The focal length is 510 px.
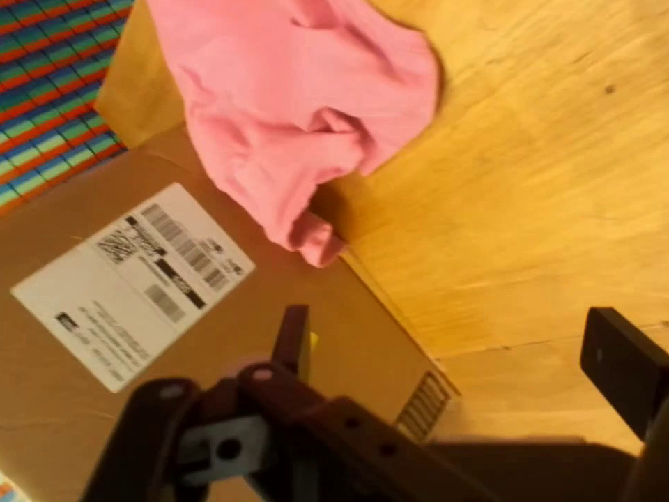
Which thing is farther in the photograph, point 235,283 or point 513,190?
point 235,283

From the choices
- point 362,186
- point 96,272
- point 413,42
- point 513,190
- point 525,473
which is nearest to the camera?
point 525,473

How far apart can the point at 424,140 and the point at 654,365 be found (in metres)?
0.279

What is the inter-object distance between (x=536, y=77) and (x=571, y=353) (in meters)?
0.227

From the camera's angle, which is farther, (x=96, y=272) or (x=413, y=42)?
(x=96, y=272)

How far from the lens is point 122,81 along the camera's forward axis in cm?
57.7

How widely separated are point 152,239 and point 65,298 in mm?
78

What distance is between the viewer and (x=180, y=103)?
20.97 inches

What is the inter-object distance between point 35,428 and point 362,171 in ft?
0.953

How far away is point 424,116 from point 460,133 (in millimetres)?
29

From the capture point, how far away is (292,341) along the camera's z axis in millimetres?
134

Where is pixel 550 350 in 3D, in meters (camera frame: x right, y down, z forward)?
(0.181, 0.084, 0.423)

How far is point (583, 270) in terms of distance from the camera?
0.360 meters

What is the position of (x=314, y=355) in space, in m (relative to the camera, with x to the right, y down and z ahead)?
(-0.018, 0.094, 0.456)

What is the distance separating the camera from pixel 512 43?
30.0cm

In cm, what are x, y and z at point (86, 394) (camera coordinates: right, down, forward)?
(-17.1, 10.0, 35.9)

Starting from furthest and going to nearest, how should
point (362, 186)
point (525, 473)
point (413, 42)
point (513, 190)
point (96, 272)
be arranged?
point (362, 186) → point (96, 272) → point (513, 190) → point (413, 42) → point (525, 473)

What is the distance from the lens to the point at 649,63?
265 mm

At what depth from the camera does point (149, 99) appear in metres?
0.565

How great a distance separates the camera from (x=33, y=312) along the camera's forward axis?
36.1 cm

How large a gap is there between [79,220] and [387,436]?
37.9 cm

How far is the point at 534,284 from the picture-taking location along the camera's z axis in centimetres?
39.3
